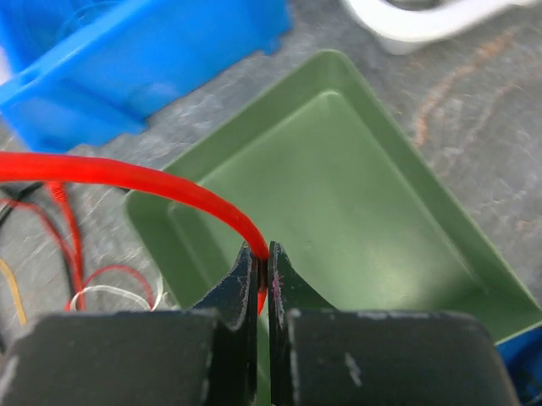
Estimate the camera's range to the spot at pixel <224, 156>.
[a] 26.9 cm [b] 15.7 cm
a
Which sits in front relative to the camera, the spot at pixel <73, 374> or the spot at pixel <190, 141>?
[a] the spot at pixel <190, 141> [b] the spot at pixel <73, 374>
b
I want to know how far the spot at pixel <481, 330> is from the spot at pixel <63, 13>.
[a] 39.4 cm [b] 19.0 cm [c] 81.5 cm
a
